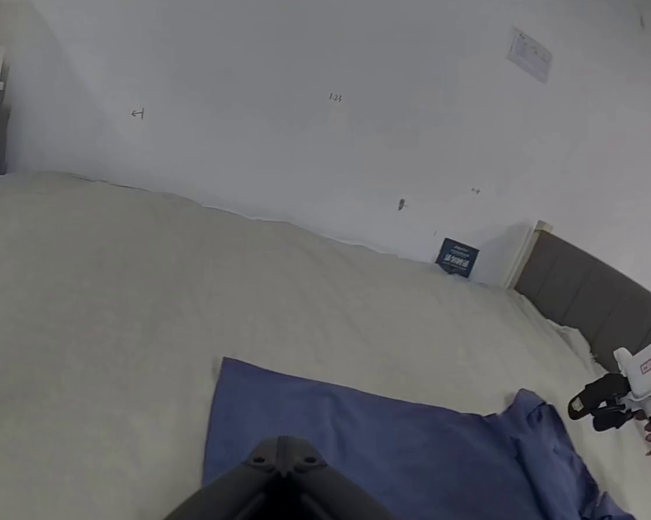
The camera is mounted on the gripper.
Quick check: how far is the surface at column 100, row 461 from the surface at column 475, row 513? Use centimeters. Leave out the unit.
37.4

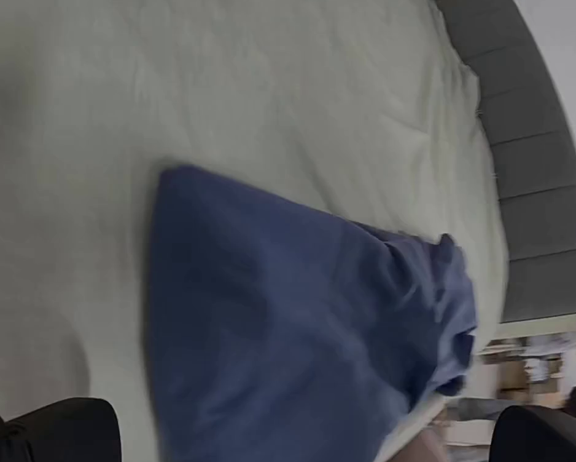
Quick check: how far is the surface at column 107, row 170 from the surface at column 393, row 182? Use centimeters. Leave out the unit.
29.4

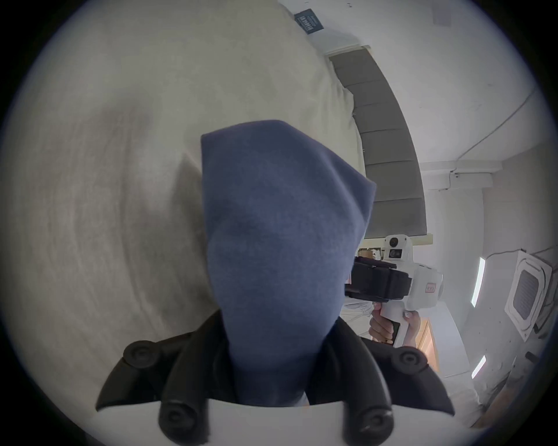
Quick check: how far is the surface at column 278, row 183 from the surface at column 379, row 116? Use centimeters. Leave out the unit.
84.1

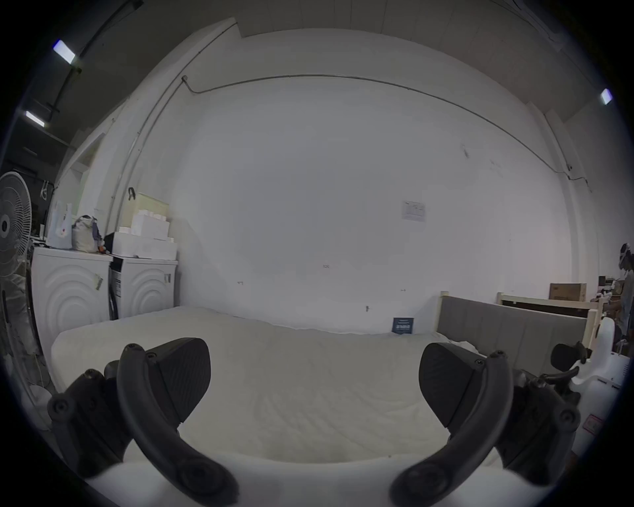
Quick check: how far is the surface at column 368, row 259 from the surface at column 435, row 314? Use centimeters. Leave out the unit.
74.3

